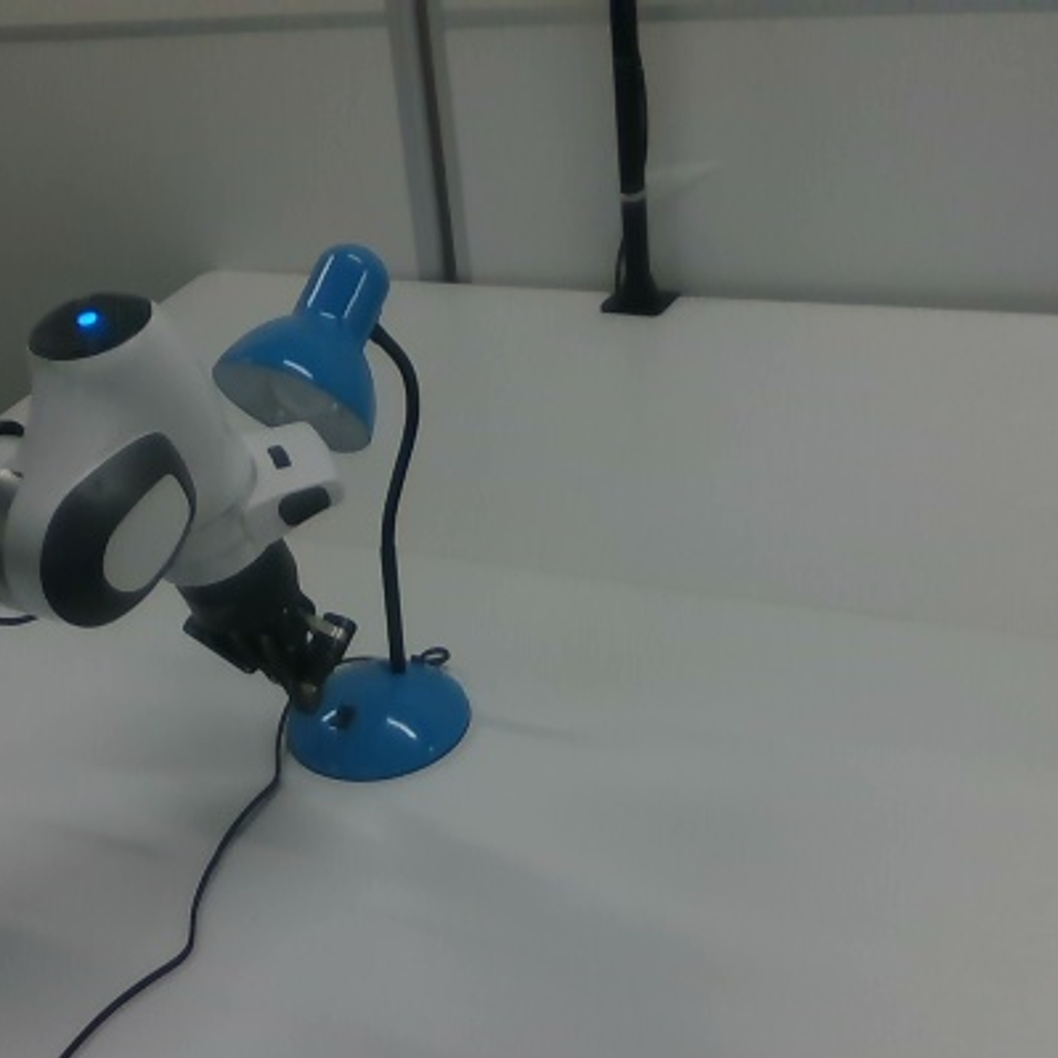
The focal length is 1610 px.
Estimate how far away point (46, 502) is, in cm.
83.7
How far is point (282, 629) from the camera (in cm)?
104.3
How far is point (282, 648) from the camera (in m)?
1.06
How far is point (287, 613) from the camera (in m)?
1.03
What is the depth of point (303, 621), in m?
1.03
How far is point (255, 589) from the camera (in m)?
1.00
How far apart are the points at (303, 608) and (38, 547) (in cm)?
24.1
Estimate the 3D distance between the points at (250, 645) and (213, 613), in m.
0.07
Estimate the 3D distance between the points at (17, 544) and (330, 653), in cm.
25.8
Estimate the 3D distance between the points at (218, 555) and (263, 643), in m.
0.11
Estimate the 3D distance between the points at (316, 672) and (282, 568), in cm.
9.1
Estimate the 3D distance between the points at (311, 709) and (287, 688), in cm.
2.6
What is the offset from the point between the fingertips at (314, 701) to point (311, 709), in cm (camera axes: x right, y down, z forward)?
-0.1, 0.5, -1.3
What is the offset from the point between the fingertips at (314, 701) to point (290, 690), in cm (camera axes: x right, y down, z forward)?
-1.5, -0.8, -2.5
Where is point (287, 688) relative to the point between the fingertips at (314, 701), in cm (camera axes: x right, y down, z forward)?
-1.7, -1.0, -2.7
